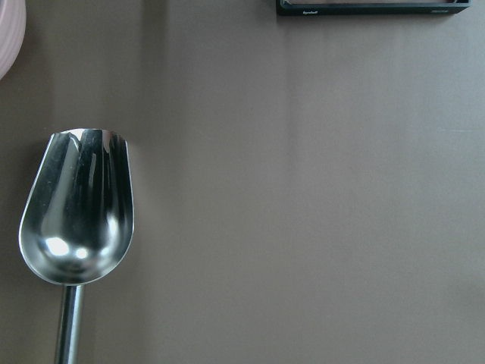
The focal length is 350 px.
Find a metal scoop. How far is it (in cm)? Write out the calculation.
Pixel: (76, 225)
Edges: (19, 227), (121, 259)
Apparent span = sqrt((121 - 19)^2 + (259 - 227)^2) = 107 px
Real span: about 9.4 cm
Distance from the camera = focal length * real span / apparent span = 350 * 9.4 / 107 = 30.7 cm
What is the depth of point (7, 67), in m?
0.308
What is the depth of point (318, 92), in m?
0.384
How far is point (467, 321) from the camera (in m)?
0.403
